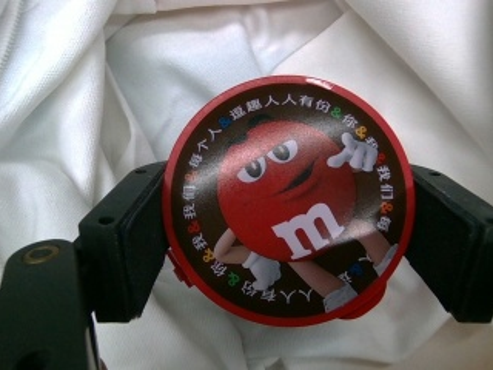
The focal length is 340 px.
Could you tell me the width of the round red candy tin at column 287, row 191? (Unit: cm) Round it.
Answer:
7cm
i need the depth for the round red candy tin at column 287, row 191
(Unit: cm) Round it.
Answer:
9cm
